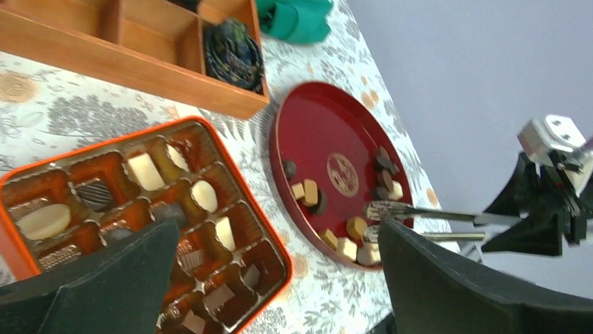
Answer left or right: which side of the red plate at (329,134) is the hand on in the photo? -> left
Thinking about the red plate at (329,134), would the orange compartmented box at (83,198) need to go farther away from the camera or closer to the camera to end up in the same spot? -> farther
In the picture, does the path from the red plate at (329,134) to the orange compartmented box at (83,198) go down or up? -> down
Does the orange compartmented box at (83,198) show up to the right of the hand in the frame? -> no
